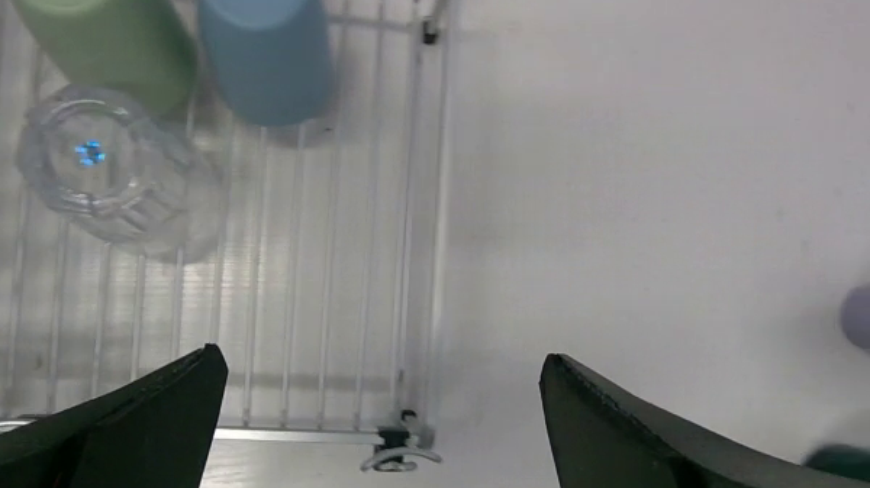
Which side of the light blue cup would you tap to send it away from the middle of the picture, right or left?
right
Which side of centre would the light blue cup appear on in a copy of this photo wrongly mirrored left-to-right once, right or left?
right
